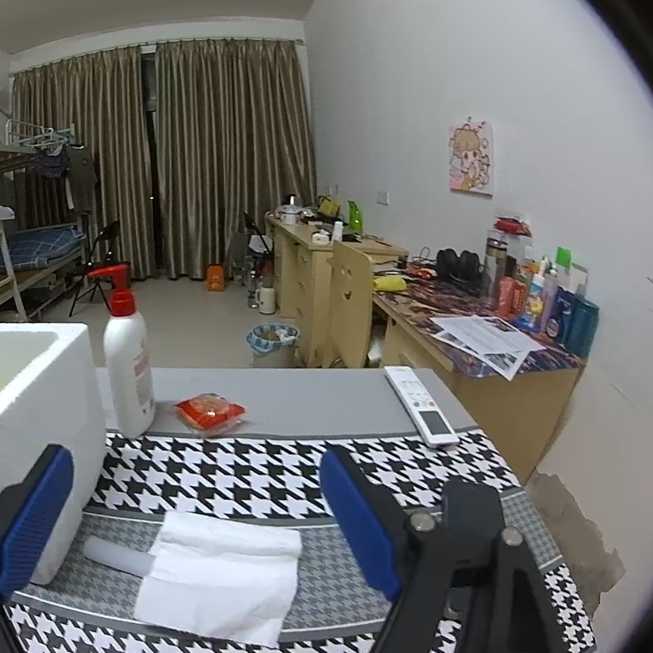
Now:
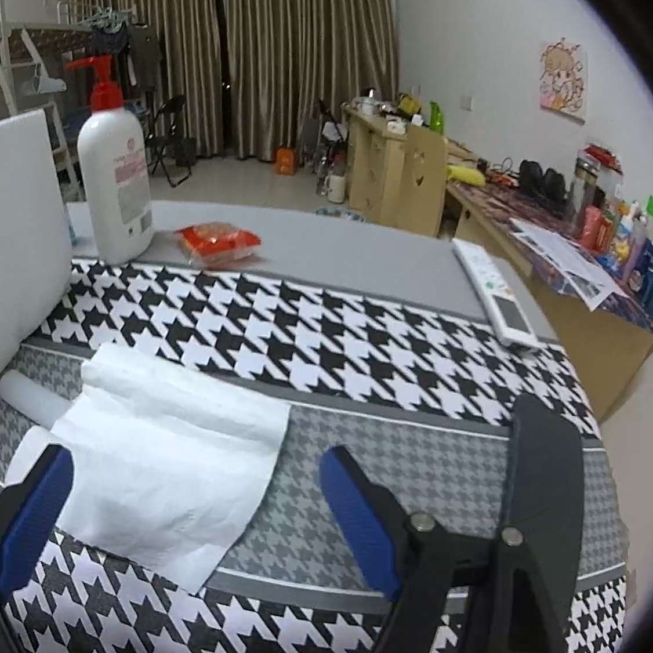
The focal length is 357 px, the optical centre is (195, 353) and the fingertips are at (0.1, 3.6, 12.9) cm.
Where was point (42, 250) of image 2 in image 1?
[93, 439]
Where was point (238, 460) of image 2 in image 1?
[276, 569]
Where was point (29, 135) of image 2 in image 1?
[79, 349]
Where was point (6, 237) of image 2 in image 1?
[73, 436]
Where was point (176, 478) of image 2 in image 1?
[246, 587]
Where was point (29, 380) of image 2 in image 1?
[105, 541]
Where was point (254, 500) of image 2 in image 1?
[292, 589]
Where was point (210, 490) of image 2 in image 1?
[268, 590]
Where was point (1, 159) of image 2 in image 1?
[66, 375]
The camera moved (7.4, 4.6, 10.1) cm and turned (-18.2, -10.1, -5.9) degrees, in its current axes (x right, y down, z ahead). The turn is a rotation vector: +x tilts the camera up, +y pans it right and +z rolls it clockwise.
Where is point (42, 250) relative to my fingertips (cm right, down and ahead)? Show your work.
Same point in image 1: (93, 439)
Lens distortion: too large to triangulate
Estimated depth ~ 24.2 cm
Right of the camera ~ -11.5 cm
Down from the camera ~ -7.7 cm
From the fingertips = (right, down, depth) - fingertips = (-11.5, -7.7, 24.2) - (0.1, 3.6, 12.9) = (-11.6, -11.3, 11.3) cm
Between the fingers? no
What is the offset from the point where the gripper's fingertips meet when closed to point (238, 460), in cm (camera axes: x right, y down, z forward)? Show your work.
Same point in image 1: (276, 569)
Lens distortion: too large to triangulate
Estimated depth ~ 16.4 cm
Right of the camera ~ 2.0 cm
Down from the camera ~ 5.1 cm
From the fingertips = (right, down, depth) - fingertips = (2.0, 5.1, 16.4) - (0.1, 3.6, 12.9) = (1.9, 1.5, 3.5) cm
Between the fingers? no
